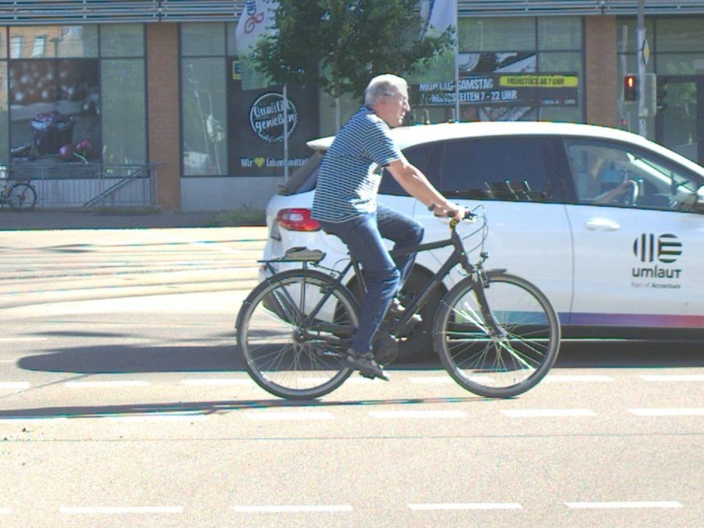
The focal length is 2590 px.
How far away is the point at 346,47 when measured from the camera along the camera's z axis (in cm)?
5415

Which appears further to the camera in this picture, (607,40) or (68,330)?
(607,40)

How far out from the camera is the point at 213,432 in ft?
42.8

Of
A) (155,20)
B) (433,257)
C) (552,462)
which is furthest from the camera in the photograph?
(155,20)

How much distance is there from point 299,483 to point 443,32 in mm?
50275

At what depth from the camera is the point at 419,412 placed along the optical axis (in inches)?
550

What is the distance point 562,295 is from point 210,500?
5903 millimetres

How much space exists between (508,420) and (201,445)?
75.4 inches

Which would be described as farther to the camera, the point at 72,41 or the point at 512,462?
the point at 72,41

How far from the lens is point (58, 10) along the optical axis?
205 feet

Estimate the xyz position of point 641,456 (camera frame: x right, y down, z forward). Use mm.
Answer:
(1373, 906, 12347)

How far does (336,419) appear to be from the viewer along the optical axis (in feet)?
44.5

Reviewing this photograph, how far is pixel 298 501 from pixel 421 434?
7.13ft

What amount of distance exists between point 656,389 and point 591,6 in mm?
47992

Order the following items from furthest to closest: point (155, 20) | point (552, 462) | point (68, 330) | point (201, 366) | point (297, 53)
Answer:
point (155, 20)
point (297, 53)
point (68, 330)
point (201, 366)
point (552, 462)

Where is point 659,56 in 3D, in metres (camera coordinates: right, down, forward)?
(7.74, -5.20, 65.23)

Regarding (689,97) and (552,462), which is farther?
(689,97)

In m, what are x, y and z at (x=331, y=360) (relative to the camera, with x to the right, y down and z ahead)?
(-0.11, 0.53, 14.23)

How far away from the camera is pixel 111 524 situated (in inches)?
399

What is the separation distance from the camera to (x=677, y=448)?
12571 millimetres

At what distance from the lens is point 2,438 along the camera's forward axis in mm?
12822

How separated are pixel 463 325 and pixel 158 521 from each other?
450cm

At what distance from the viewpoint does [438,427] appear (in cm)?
1328
